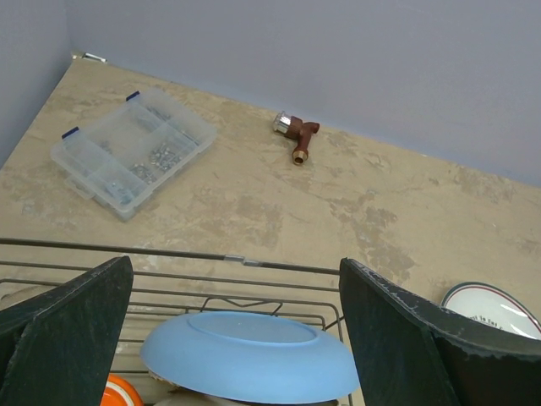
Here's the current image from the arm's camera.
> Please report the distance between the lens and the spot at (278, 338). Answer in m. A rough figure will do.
It's about 0.30 m away.
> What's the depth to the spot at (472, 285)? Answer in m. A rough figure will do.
I'd estimate 0.58 m.
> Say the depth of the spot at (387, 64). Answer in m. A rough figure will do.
0.63 m from the camera.
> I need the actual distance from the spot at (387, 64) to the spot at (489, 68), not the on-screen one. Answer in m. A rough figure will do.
Just about 0.17 m.
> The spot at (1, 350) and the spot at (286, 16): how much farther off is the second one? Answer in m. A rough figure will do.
Roughly 0.51 m.
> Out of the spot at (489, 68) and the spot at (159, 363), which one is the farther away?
The spot at (489, 68) is farther.
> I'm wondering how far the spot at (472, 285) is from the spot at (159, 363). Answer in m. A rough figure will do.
Best guess: 0.50 m.
